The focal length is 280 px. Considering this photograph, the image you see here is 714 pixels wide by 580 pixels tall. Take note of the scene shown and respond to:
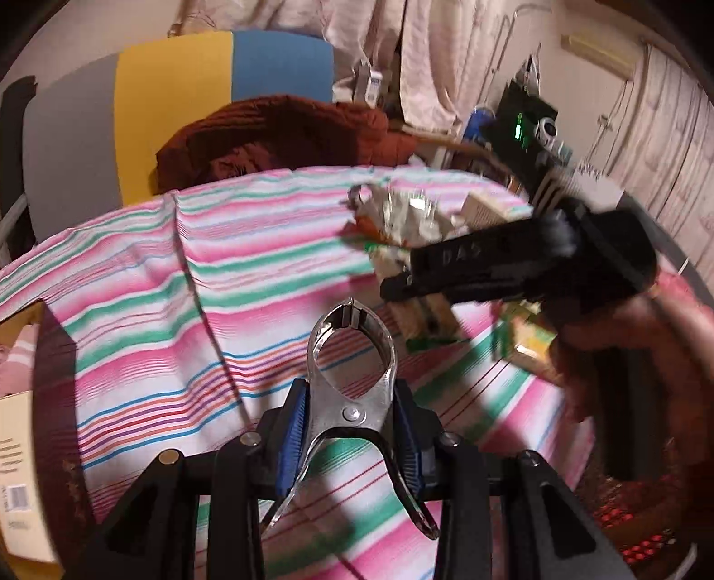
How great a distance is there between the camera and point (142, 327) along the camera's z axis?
17.2cm

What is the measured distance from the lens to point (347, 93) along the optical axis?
3.422 ft

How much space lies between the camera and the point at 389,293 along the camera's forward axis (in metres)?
0.204

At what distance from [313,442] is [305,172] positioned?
1.433ft

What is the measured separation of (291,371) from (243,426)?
0.049m

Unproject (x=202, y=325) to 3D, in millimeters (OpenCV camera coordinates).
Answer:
(-112, 24, 178)

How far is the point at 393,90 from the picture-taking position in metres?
1.058

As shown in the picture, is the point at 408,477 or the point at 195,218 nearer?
the point at 408,477

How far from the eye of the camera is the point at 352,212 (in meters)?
0.363

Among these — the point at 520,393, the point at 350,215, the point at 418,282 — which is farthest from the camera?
the point at 350,215

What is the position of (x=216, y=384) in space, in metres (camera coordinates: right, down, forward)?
(-0.089, 0.058, 0.152)

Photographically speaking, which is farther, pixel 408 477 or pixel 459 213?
pixel 459 213

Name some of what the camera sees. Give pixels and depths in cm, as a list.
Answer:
- striped cloth (174,313): 18.8 cm
- metal clip (351,381): 18.0 cm

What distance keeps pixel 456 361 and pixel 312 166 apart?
547 mm

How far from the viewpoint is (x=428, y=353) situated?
21.3cm

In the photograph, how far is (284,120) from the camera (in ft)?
1.808

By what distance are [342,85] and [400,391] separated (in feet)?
4.375

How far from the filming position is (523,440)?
0.164 meters
